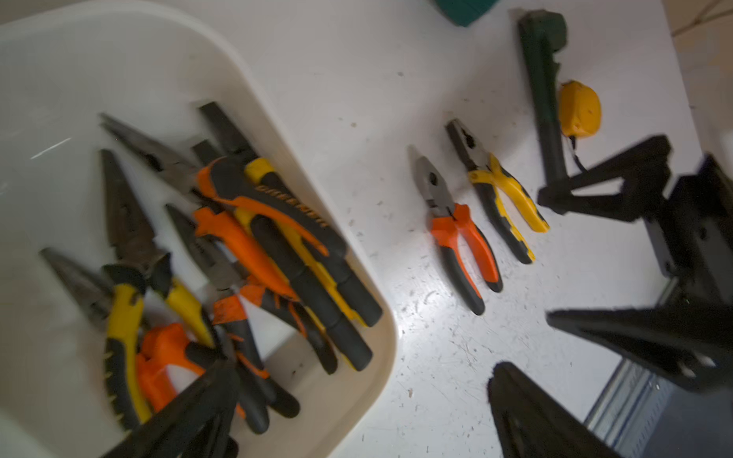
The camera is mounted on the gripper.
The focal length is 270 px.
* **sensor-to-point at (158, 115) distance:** 0.18m
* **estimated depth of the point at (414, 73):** 0.26m
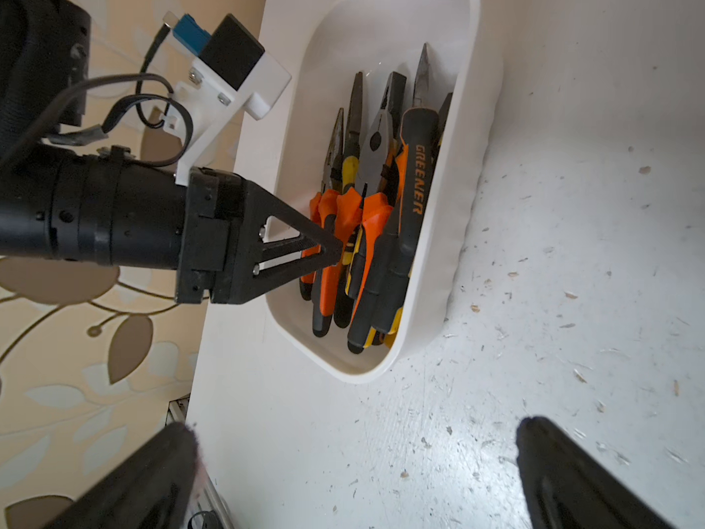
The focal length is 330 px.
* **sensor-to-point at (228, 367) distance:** 0.46m
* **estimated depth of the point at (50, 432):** 0.50m
